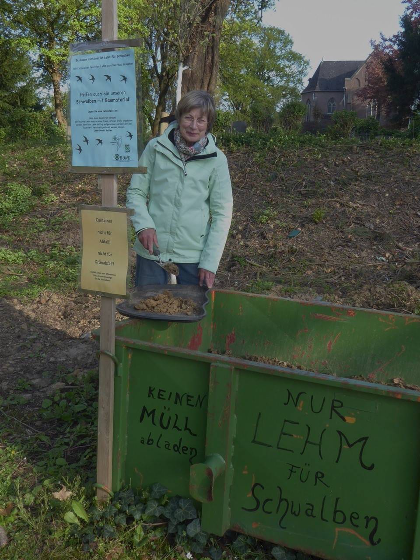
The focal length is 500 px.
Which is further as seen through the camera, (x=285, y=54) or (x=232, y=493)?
(x=285, y=54)

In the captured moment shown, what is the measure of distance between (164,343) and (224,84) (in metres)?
34.3

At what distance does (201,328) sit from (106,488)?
3.76 ft

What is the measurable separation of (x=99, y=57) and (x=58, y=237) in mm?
6268

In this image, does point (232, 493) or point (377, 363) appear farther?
point (377, 363)

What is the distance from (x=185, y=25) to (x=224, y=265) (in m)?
4.44

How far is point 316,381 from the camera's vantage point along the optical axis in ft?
6.67

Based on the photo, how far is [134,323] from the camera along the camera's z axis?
2729mm

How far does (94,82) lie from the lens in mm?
2359

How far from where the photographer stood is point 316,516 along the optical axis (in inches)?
83.7

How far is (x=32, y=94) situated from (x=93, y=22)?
193 inches

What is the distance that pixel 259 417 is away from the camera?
7.16 feet

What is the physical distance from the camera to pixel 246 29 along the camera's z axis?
28.2 m

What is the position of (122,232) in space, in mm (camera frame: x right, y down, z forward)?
(-429, -231, 2436)

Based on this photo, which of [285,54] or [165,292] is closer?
[165,292]

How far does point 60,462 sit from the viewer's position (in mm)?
3096

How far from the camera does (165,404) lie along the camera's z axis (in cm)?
242

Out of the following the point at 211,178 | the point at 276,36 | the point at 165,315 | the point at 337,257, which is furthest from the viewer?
the point at 276,36

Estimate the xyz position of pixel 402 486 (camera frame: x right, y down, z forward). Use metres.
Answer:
(0.76, 0.82, 1.97)

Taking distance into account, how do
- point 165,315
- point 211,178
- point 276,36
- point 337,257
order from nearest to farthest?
point 165,315
point 211,178
point 337,257
point 276,36

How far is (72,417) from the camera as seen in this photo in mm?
3686

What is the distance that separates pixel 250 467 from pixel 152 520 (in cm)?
66

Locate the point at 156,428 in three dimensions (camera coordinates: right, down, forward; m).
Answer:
(-0.27, 0.74, 2.46)
